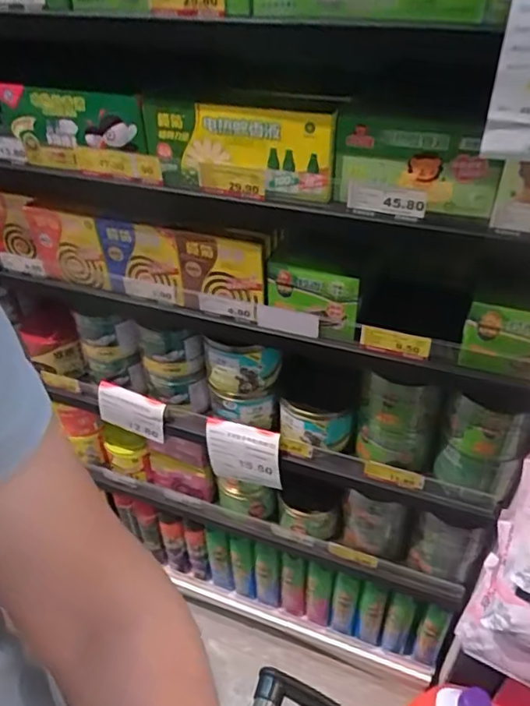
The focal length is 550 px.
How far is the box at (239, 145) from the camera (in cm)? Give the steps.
Endpoints: (147, 143), (333, 158)
True span ≈ 24.1 cm
Span in pixels = √((333 − 147)² + (158 − 143)²) = 187 px
Distance = focal length × true span ÷ span in pixels = 550 × 24.1 ÷ 187 = 70.9 cm
